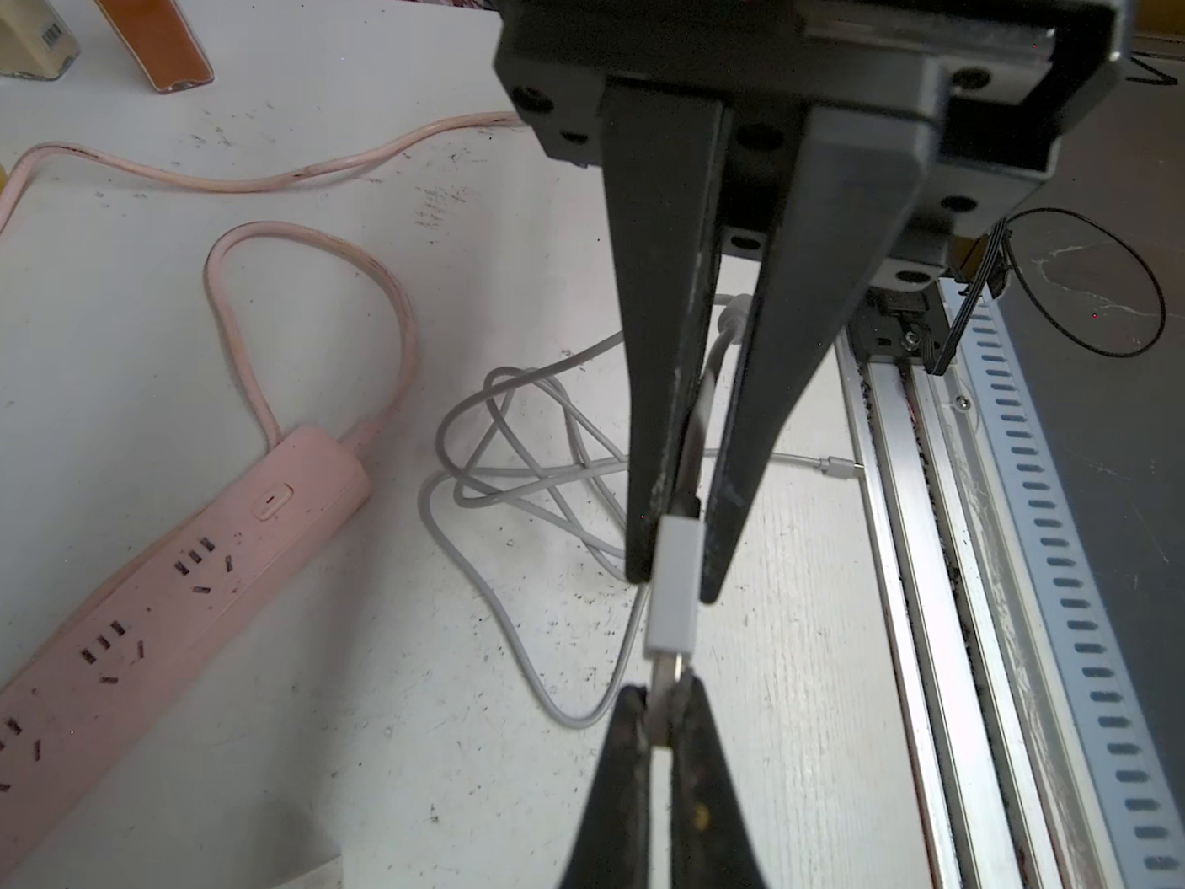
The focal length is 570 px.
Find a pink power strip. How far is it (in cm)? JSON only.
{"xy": [25, 762], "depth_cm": 22.1}
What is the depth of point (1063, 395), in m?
0.392
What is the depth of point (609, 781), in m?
0.072
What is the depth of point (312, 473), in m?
0.285
